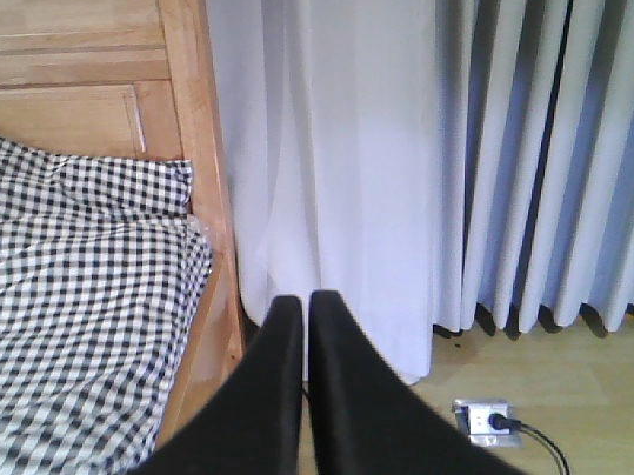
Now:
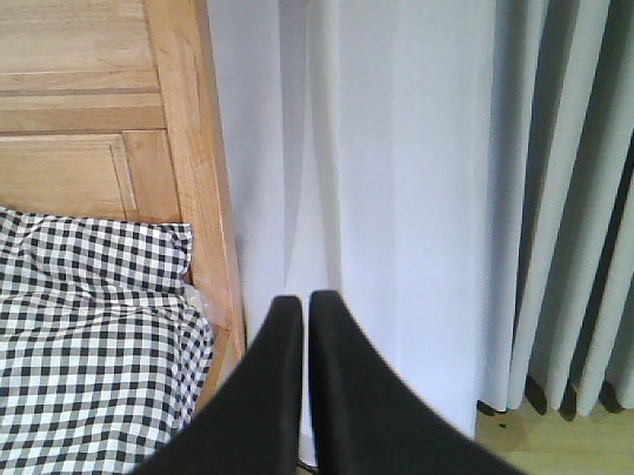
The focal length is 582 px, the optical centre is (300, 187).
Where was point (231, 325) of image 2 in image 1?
[224, 249]
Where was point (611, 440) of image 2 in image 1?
[548, 353]
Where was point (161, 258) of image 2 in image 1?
[167, 188]
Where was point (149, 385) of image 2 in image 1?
[165, 273]
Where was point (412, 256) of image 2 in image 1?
[374, 190]
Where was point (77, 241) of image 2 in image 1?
[97, 174]
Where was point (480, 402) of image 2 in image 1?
[436, 325]
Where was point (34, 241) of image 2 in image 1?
[62, 174]
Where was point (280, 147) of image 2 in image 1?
[263, 100]
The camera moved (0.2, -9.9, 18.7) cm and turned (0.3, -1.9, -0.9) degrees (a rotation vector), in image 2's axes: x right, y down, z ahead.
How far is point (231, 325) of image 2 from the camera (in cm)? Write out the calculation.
In image 1: (224, 249)
Lens distortion: small
Without the rotation = (224, 249) rotated by (-0.3, 1.9, 0.9) degrees = (243, 251)
Parallax in y = 251 − 325 = -74 px
Pixels from centre = 251 − 187 = 64 px
Depth = (focal length × move down − pixels from centre × move ahead) ÷ parallax = (582 × (-9.9) − 64 × 18.7) ÷ (-74) = (-5761.8 − 1196.8) ÷ (-74) = -6958.6 ÷ (-74) = 94.0 cm
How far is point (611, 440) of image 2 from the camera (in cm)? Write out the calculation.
In image 1: (548, 353)
Lens distortion: small
Without the rotation = (548, 353) rotated by (-0.3, 1.9, 0.9) degrees = (569, 363)
Parallax in y = 363 − 440 = -77 px
Pixels from centre = 363 − 187 = 176 px
Depth = (focal length × move down − pixels from centre × move ahead) ÷ parallax = (582 × (-9.9) − 176 × 18.7) ÷ (-77) = (-5761.8 − 3291.2) ÷ (-77) = -9053 ÷ (-77) = 117.6 cm
